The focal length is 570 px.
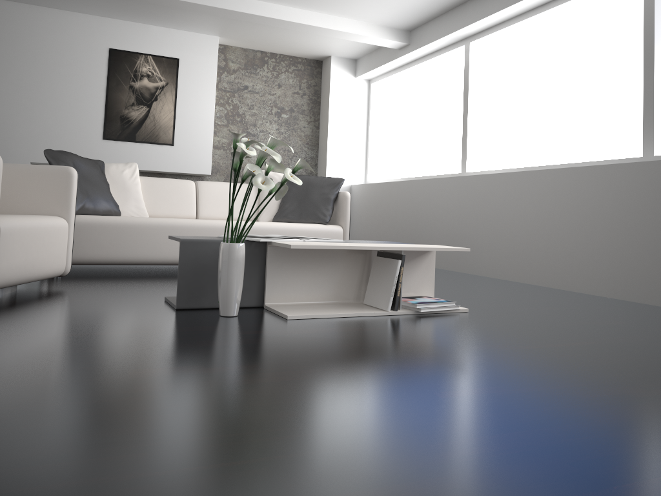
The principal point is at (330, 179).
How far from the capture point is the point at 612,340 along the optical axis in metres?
2.25

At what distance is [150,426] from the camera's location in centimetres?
115

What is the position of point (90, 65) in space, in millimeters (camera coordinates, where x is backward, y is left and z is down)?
(-6091, 2570, -1223)

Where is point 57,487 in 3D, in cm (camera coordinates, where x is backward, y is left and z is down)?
(-88, 42, 48)

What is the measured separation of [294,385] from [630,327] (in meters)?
1.85

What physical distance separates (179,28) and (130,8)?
0.69 meters

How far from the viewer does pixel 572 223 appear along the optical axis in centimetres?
399

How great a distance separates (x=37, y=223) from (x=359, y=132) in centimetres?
501

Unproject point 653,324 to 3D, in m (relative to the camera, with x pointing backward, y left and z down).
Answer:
(-2.69, -1.53, 0.69)

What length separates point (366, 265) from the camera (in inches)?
114

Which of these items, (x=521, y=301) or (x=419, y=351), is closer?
(x=419, y=351)

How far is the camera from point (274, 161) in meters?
2.53

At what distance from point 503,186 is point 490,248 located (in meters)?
0.53

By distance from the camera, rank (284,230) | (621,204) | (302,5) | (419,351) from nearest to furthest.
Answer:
(419,351)
(621,204)
(284,230)
(302,5)

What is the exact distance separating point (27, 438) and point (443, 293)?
2.78m

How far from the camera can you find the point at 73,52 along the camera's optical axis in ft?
19.8

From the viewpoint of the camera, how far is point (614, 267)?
12.0 feet

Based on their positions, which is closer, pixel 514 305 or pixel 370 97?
pixel 514 305

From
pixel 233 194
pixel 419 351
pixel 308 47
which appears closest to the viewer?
pixel 419 351

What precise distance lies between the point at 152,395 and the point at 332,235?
323cm

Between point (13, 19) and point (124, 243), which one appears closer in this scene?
point (124, 243)

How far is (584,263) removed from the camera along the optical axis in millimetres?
3877

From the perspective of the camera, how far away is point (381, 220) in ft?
21.3
